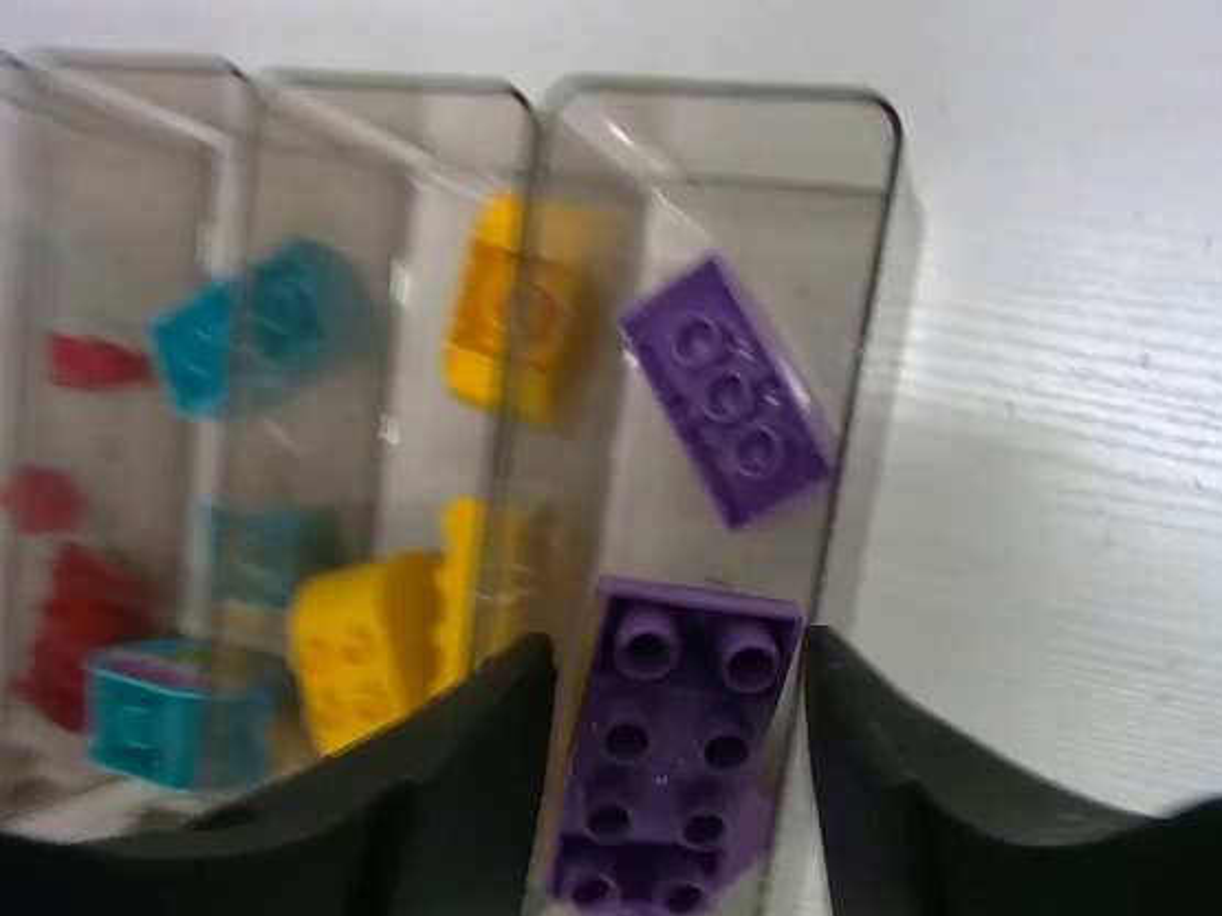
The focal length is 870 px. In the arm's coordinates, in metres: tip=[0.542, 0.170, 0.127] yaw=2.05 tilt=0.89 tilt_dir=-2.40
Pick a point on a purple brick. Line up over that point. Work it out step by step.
Purple brick: pixel (672, 760)
Where the gripper would land: (678, 647)
Offset right in the image ≈ -0.003 m
Offset up in the image ≈ -0.021 m
Image right, in the arm's axes = (cos(yaw), sin(yaw)) = (cos(2.05), sin(2.05)) = (-0.461, 0.887)
Image up, in the arm's axes = (-sin(yaw), cos(yaw)) = (-0.887, -0.461)
Move = offset right × image right + offset up × image up = -0.003 × (-0.461, 0.887) + (-0.021) × (-0.887, -0.461) = (0.020, 0.007) m
Target = tip + move = (0.542, 0.170) + (0.020, 0.007) = (0.562, 0.177) m
Length of the move = √(0.020² + 0.007²) = 0.021 m
Lined up before moving (within 0.02 m)? 0.021 ≥ 0.02, so no
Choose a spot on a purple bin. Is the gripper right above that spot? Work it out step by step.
Purple bin: pixel (727, 93)
Where the gripper would land: (678, 647)
Offset right in the image ≈ 0.001 m
Offset up in the image ≈ 0.108 m
Image right, in the arm's axes = (cos(yaw), sin(yaw)) = (cos(2.05), sin(2.05)) = (-0.461, 0.887)
Image up, in the arm's axes = (-sin(yaw), cos(yaw)) = (-0.887, -0.461)
Move = offset right × image right + offset up × image up = 0.001 × (-0.461, 0.887) + 0.108 × (-0.887, -0.461) = (-0.096, -0.049) m
Target = tip + move = (0.542, 0.170) + (-0.096, -0.049) = (0.446, 0.121) m
Length of the move = √((-0.096)² + (-0.049)²) = 0.108 m
Lined up (within 0.02 m)? 0.108 ≥ 0.02, so no
